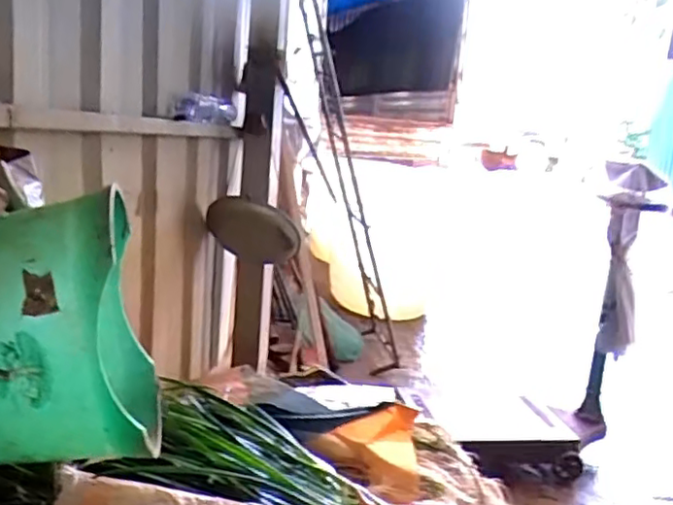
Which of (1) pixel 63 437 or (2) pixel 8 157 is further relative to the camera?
(2) pixel 8 157

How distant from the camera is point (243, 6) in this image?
1.44 m

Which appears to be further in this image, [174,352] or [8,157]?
[174,352]

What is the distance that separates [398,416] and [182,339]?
727 mm

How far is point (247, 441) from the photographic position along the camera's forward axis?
0.94 meters

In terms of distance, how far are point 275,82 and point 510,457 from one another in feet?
5.45

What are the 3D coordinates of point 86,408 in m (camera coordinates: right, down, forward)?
(-0.255, 0.159, 0.631)

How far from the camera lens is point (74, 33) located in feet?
3.29

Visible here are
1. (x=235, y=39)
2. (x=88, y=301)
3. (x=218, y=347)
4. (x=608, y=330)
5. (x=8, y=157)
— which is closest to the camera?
(x=88, y=301)

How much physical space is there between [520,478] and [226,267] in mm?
1519

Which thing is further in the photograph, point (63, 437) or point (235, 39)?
point (235, 39)

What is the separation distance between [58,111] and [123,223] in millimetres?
314

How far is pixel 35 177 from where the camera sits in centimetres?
76.0

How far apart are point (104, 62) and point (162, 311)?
2.131 ft

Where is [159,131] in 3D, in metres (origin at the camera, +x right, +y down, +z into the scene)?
(-0.358, -0.245, 1.260)

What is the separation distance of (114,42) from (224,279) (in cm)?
76.0

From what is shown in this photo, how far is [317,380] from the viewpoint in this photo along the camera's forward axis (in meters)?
1.39

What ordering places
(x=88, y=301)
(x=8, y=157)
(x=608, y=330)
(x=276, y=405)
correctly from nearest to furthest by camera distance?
(x=88, y=301) < (x=8, y=157) < (x=276, y=405) < (x=608, y=330)

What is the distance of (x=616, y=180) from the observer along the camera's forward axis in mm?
2571

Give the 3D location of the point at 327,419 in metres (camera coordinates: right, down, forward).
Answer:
(-0.016, 0.291, 1.109)

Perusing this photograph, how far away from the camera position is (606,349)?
2.54 metres

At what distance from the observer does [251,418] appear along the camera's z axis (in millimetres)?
1031

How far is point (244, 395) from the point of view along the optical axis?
1.19 meters
